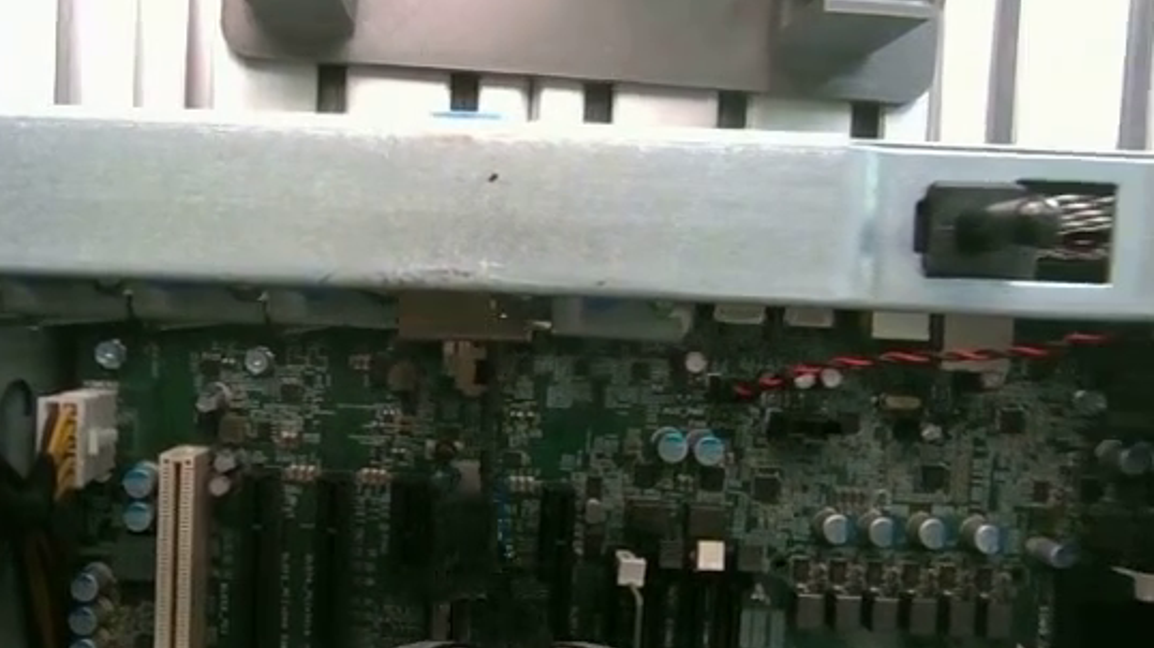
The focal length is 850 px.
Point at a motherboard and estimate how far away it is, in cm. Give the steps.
Pixel: (807, 496)
Opposite edges: (80, 526), (1079, 513)
Size in pixels = √((1079 - 80)² + (526 - 513)²) = 999 px
Actual size ≈ 27.9 cm
Depth = focal length · actual size / size in pixels = 850 · 27.9 / 999 = 23.7 cm
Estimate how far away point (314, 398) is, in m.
0.235
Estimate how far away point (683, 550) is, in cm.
21.8
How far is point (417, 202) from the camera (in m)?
0.083
